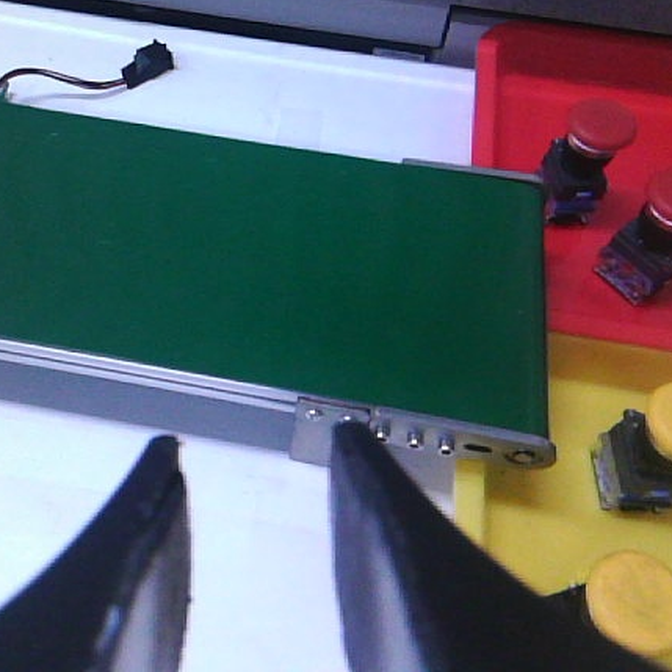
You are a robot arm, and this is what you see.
Is the target, the yellow button at (636, 600), left or right of where the fingers are?
Answer: Right.
How do I get my jaws over to the yellow tray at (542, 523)? Need all three directions. Report lengths in inches.
Answer: Right 5.5 inches, down 6.9 inches, forward 8.6 inches.
What translation, sideways and vertical only, points the jaws at the red button at (602, 122) in inches?
Answer: Right 7.4 inches, up 0.0 inches.
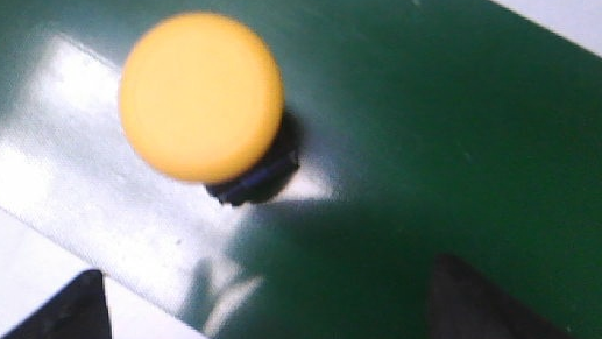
Is the target, the yellow button, left or right of where the fingers are?
Answer: Left.
